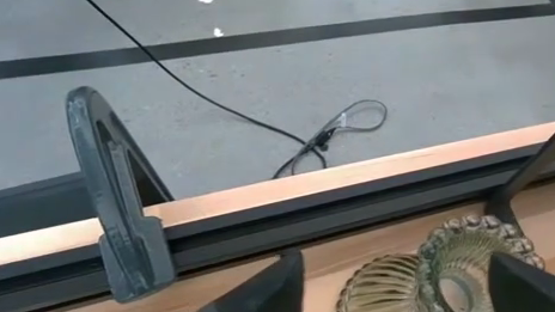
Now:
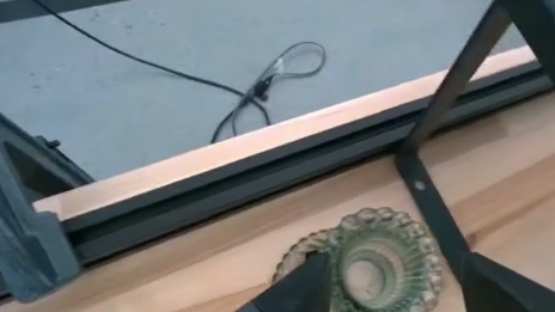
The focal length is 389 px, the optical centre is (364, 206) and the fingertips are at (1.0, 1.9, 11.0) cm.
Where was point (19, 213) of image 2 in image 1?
[131, 214]
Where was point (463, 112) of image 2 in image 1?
out of view
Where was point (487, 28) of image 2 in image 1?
out of view
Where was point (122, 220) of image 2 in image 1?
[213, 235]
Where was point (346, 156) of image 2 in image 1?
[439, 197]
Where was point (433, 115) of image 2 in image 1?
[539, 163]
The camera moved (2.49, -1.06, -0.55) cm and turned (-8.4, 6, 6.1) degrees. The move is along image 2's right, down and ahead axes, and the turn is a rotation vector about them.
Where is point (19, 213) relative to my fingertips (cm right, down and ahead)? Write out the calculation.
In image 1: (131, 214)
Lens distortion: small
With the camera's turn undone = (131, 214) rotated by (8.4, -6, -6.1) degrees = (70, 184)
Parallax in x = 70 - 19 = 51 px
Pixels from centre = 70 - 364 = -294 px
Depth = (focal length · move right - pixels from centre · move ahead) / parallax = (389 · 2.49 - (-294) · (-0.55)) / 51 = (968.61 - 161.7) / 51 = 806.91 / 51 = 15.8 cm
Right of the camera ≈ -14.2 cm
Down from the camera ≈ 0.3 cm
From the fingertips = (right, down, depth) - fingertips = (-14.2, 0.3, 15.8) - (1.0, 1.9, 11.0) = (-15.2, -1.6, 4.8) cm
Between the fingers? no
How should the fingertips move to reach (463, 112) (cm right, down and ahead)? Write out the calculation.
In image 1: out of view, so can't triangulate
Depth by eye ≈ 22.4 cm
Right of the camera = (x - centre x) · depth / focal length = (463 - 364) · 22.4 / 389 = 5.7 cm
Down from the camera = (y - centre y) · depth / focal length = (112 - 206) · 22.4 / 389 = -5.4 cm
From the fingertips = (right, down, depth) - fingertips = (5.7, -5.4, 22.4) - (1.0, 1.9, 11.0) = (4.7, -7.3, 11.4) cm
Between the fingers? no
